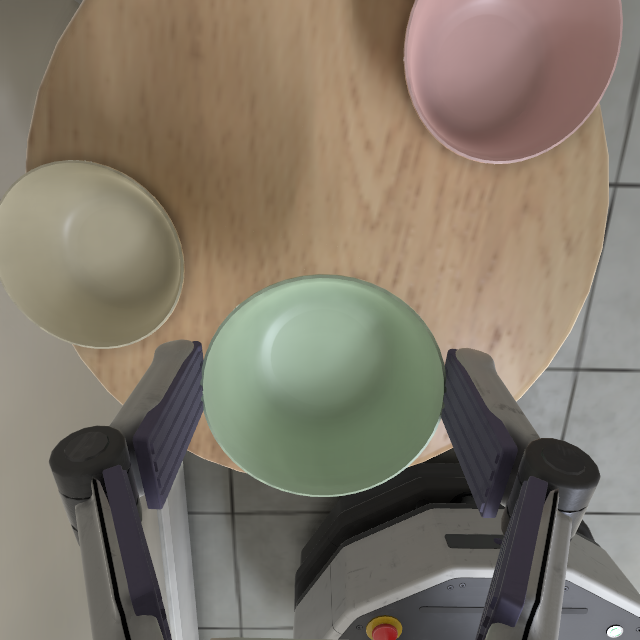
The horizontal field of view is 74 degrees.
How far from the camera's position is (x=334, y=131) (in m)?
0.20

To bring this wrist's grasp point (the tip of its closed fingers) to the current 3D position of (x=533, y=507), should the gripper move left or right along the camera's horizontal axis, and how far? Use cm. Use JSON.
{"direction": "right", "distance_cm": 4.0}

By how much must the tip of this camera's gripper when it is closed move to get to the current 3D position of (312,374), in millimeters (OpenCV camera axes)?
(-4, 0, 33)

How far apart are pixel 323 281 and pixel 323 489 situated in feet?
0.24

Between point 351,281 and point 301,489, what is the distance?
7.6 centimetres

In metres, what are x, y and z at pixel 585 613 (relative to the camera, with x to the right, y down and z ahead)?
(0.344, 0.381, 0.554)

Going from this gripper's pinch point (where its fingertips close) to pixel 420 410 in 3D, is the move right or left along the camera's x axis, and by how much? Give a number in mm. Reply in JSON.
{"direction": "right", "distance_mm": 34}

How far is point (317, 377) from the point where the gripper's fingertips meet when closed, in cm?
3.3

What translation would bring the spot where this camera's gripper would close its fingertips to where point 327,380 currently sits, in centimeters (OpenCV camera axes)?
(0.2, 0.2, 3.4)

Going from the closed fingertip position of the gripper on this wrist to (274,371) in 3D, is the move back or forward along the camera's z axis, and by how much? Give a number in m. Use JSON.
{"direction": "forward", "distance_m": 0.033}

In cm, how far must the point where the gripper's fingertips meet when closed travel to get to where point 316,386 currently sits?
3.5

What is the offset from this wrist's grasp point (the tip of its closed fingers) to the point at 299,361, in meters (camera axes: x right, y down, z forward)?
(-0.009, -0.005, 0.031)

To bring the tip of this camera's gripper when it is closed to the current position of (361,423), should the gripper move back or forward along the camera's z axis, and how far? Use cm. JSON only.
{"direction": "forward", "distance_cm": 3.3}

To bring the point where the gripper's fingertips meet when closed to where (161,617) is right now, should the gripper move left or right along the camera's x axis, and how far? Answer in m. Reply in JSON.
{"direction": "left", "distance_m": 0.028}

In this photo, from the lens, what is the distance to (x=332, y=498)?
2.640 ft

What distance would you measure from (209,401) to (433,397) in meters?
0.07

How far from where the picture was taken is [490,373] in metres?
0.12

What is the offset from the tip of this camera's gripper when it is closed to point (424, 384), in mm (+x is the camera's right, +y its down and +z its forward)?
(35, 1, 12)

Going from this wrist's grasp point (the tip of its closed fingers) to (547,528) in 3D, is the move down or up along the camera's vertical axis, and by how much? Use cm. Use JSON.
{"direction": "down", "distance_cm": 1.7}

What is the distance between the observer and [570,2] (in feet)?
0.54
